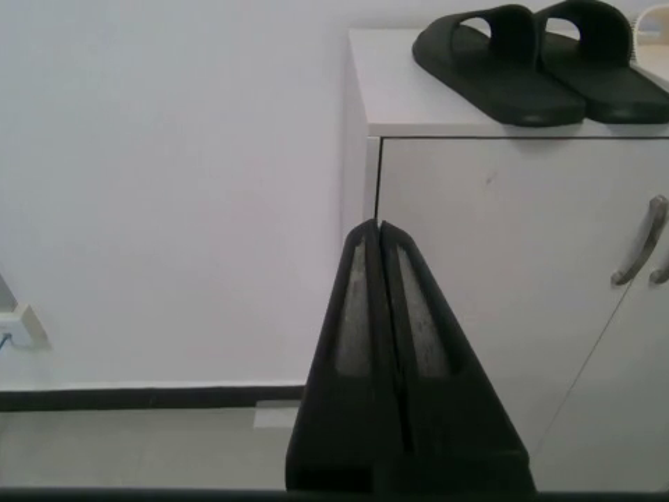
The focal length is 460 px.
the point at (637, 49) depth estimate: 36.9 cm
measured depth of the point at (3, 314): 70.6 cm
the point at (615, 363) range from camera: 45.6 cm
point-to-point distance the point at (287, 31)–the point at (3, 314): 60.8 cm
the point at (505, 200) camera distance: 32.1 cm
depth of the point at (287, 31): 49.9 cm
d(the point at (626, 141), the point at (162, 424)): 86.8 cm
